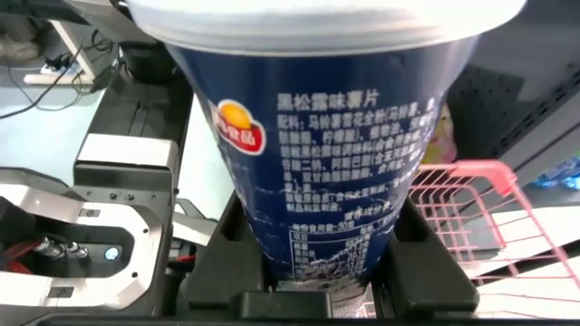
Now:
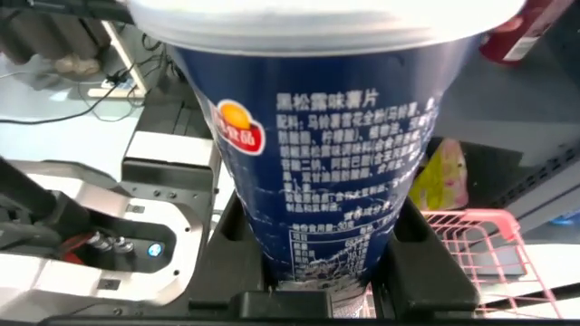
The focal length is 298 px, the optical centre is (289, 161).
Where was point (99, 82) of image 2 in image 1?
[38, 68]
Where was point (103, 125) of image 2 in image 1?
[45, 116]
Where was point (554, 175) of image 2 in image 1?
[558, 107]
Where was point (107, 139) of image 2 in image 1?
[48, 130]
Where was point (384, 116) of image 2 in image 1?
on the gripper
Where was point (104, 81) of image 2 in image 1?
[44, 67]
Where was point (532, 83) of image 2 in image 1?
out of view
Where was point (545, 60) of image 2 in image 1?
out of view
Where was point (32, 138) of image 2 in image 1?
out of view
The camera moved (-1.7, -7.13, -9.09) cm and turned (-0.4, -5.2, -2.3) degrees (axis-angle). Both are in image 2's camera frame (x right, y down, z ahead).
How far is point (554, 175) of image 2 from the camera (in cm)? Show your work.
Match in image 1: (558, 107)
Lens distortion: small
Corrected for the turn = (558, 107) rotated by (0.4, 5.2, 2.3) degrees = (614, 112)
Shift in y = 112 - 175 = -63 px
Pixels from centre = 112 - 161 = -49 px
Depth = (focal length × move down - pixels from centre × move ahead) / shift = (298 × (-7.13) - (-49) × (-9.09)) / (-63) = (-2124.74 - 445.41) / (-63) = -2570.15 / (-63) = 40.8 cm
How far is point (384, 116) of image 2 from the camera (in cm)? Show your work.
Match in image 1: it moves with the camera, so can't triangulate
Depth by eye ≈ 4.7 cm
